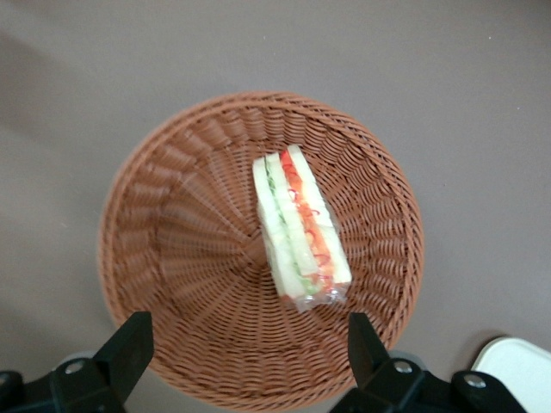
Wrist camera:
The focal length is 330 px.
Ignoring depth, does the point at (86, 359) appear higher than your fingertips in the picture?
no

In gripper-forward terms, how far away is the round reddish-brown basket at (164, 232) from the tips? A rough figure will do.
0.18 m

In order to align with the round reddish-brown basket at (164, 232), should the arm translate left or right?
left

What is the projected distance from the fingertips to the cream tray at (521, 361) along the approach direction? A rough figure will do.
0.18 m

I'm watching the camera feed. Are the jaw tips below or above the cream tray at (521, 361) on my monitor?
above

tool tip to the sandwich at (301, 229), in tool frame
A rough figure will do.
0.03 m to the right, then 0.02 m up, then 0.09 m forward

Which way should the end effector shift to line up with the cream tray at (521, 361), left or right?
right

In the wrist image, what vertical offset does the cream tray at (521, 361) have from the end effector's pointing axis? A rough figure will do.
0.14 m down

